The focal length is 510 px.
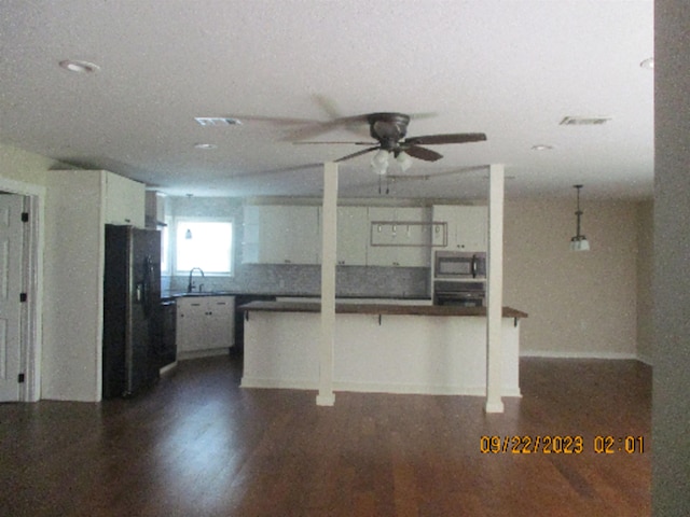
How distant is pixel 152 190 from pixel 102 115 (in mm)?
3706

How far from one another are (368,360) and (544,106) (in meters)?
3.34

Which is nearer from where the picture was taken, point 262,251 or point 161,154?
point 161,154

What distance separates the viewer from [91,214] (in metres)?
5.00

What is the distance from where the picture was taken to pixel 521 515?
9.25 ft

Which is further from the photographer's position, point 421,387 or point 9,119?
point 421,387

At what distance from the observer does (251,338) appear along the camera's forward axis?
563 centimetres

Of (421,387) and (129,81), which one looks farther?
(421,387)

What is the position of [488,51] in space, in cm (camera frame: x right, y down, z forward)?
(66, -95, 231)

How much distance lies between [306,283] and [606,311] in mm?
4610

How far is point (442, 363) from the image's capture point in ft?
18.1

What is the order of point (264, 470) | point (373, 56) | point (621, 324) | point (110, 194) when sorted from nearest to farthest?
point (373, 56) → point (264, 470) → point (110, 194) → point (621, 324)

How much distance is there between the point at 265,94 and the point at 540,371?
5375 millimetres

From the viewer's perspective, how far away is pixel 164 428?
4.22 m

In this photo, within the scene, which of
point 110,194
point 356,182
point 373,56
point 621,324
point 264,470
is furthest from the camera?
point 621,324

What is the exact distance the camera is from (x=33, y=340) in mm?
4891

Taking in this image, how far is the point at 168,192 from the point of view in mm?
7438

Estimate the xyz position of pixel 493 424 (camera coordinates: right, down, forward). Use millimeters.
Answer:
(1296, 1456, 4430)

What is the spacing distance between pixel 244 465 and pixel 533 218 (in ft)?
19.7

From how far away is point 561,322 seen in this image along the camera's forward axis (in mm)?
7695

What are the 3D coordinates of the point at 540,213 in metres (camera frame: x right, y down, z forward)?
(3.01, -0.69, 7.79)

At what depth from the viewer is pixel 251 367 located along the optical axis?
5.63 m

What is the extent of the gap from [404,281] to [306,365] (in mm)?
2862
